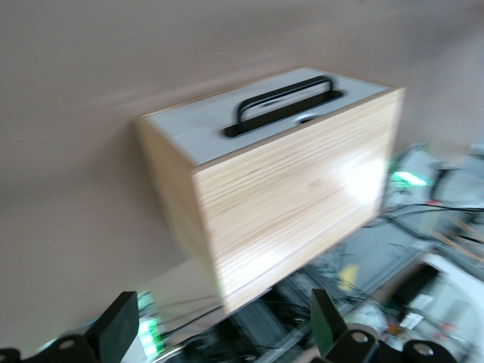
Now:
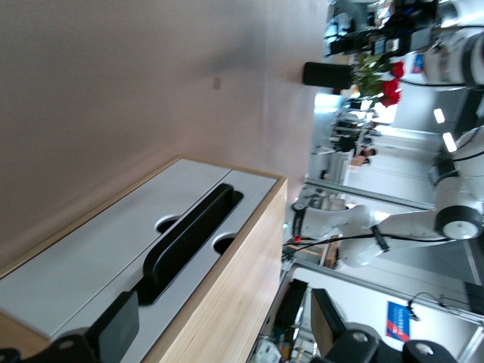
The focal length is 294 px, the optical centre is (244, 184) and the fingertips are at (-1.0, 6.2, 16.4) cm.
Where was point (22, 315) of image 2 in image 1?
[164, 127]
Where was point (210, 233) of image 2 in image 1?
[298, 111]
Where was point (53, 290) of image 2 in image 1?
[184, 121]
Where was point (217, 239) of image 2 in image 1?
[303, 117]
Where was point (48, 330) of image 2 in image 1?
[174, 135]
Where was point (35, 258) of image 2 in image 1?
[181, 106]
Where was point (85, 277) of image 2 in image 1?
[202, 119]
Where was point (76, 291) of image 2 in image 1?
[195, 124]
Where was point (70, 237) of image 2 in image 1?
[205, 100]
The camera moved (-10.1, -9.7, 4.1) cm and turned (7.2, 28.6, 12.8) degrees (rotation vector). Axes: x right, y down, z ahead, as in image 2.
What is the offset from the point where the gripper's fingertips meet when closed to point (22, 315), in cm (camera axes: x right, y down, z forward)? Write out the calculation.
In image 1: (164, 127)
Lens distortion: small
Corrected for the turn = (164, 127) rotated by (-7.2, -28.6, -12.8) degrees = (-45, 198)
Parallax in y = 198 − 315 = -117 px
Pixels from centre = 198 − 184 = 14 px
Depth = (focal length × move down − pixels from centre × move ahead) / parallax = (294 × (-9.7) − 14 × 4.1) / (-117) = (-2851.8 − 57.4) / (-117) = -2909.2 / (-117) = 24.9 cm
Right of the camera ≈ -19.0 cm
Down from the camera ≈ 11.2 cm
Offset = (right, down, depth) − fingertips = (-19.0, 11.2, 24.9) − (-1.0, 6.2, 16.4) = (-18.0, 5.0, 8.5) cm
If I closed now, would that point be between the fingertips? no
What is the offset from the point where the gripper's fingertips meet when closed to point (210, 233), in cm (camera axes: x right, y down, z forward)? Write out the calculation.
In image 1: (298, 111)
Lens distortion: small
Corrected for the turn = (298, 111) rotated by (-7.2, -28.6, -12.8) degrees = (135, 154)
Parallax in y = 154 − 233 = -79 px
Pixels from centre = 154 − 184 = -30 px
Depth = (focal length × move down − pixels from centre × move ahead) / parallax = (294 × (-9.7) − (-30) × 4.1) / (-79) = (-2851.8 − (-123)) / (-79) = -2728.8 / (-79) = 34.5 cm
Right of the camera = (x − centre x) × depth / focal length = (210 − 244) × 34.5 / 294 = -4.0 cm
Down from the camera = (y − centre y) × depth / focal length = (233 − 184) × 34.5 / 294 = 5.8 cm
Offset = (right, down, depth) − fingertips = (-4.0, 5.8, 34.5) − (-1.0, 6.2, 16.4) = (-3.0, -0.4, 18.1) cm
If I closed now, would that point be between the fingertips? no
